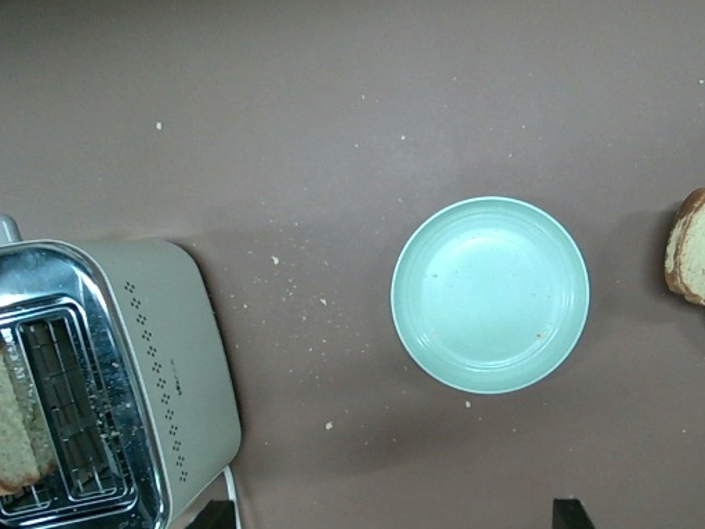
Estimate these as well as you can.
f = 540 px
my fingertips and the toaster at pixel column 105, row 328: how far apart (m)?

I'd put it at 0.314 m.

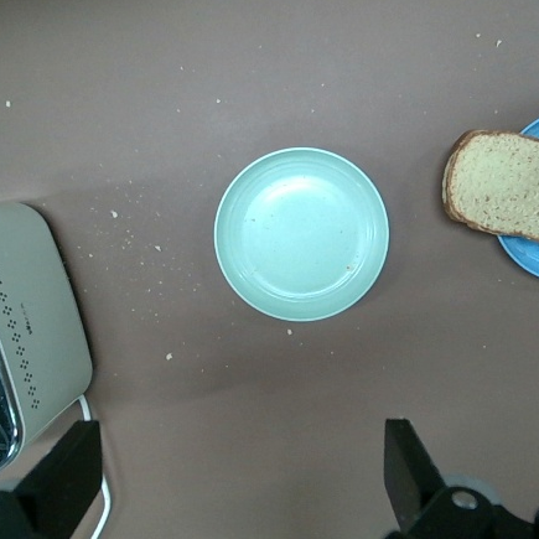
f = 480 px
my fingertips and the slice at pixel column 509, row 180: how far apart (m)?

I'd put it at 0.450 m.

